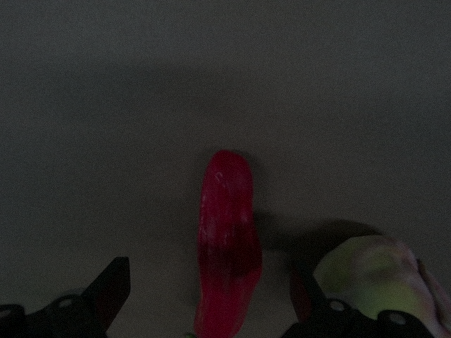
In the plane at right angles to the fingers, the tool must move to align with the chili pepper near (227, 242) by 1 centimetre to the right and 2 centimetres up.
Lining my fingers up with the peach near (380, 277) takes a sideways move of 8 centimetres to the right.
